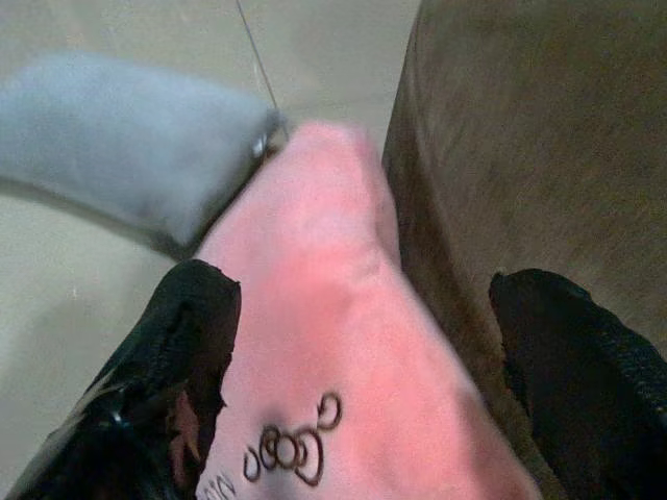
point (133, 204) range from camera (centimetres): 50.5
lens-to-point (11, 319) distance (centimetres): 51.2
larger camera distance point (5, 305) or point (443, 224): point (5, 305)
nearer of point (564, 363) and point (626, 90): point (564, 363)
point (23, 98) distance from viewpoint (centimetres): 55.0
